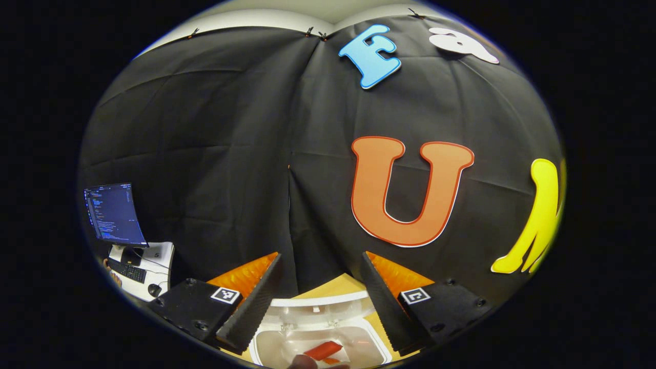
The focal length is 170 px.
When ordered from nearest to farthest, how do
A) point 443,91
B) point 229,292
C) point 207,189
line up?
point 229,292 → point 443,91 → point 207,189

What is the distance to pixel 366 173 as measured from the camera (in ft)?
1.327

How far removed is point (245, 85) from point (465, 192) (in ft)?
2.557

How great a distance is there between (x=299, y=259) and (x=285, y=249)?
7.9 centimetres

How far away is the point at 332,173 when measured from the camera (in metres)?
0.479

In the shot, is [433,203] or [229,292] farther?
[433,203]

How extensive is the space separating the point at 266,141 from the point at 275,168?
122 mm

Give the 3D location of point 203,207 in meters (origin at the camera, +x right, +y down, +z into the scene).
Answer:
(-0.504, 0.084, 0.524)

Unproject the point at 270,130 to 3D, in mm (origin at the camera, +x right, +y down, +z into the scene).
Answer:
(-211, -245, 542)

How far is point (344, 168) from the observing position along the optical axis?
1.482ft

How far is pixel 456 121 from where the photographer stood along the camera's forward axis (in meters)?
0.234

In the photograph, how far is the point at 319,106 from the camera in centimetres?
48.5

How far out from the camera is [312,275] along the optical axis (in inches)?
25.65

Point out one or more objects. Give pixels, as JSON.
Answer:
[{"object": "open bin", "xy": [318, 328]}]

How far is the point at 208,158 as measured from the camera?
0.484 meters

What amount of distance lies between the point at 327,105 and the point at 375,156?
263mm

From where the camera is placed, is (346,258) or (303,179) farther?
(303,179)

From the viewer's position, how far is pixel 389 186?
362 mm
